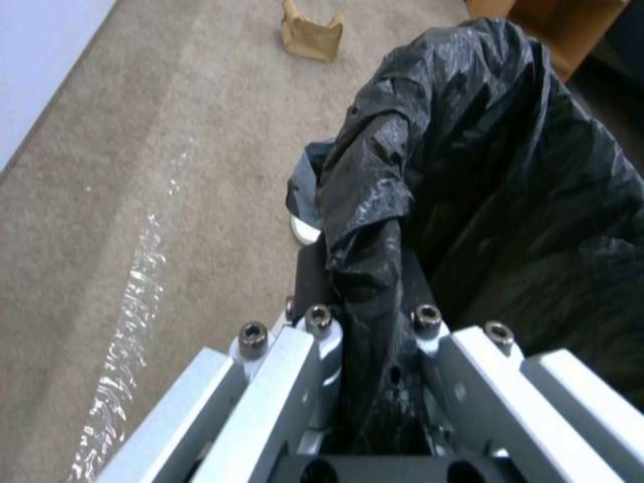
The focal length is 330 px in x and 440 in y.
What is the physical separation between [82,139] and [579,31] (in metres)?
1.736

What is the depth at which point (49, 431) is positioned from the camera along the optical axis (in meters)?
0.352

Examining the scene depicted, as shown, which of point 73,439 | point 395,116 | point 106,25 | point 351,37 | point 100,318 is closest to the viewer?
point 395,116

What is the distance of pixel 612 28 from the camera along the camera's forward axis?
4.155ft

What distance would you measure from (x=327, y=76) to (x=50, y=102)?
564mm

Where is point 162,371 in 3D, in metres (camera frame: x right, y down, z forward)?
(-0.203, 0.124, 0.415)

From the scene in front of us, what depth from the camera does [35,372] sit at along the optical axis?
0.370m

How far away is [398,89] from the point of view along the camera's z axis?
5.47 inches

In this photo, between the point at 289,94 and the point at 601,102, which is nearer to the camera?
the point at 289,94

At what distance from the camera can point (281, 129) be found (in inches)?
27.11

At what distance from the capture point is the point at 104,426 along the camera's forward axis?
0.370 m

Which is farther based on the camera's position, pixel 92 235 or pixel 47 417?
pixel 92 235

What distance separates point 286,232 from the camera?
57.6 cm

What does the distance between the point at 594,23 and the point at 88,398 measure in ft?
5.875

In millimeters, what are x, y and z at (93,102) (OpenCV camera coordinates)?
(-390, -178, 557)

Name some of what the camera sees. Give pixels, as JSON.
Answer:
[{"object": "black bag", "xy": [510, 175]}]

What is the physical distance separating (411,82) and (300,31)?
722mm

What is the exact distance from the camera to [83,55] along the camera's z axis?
58.9 centimetres
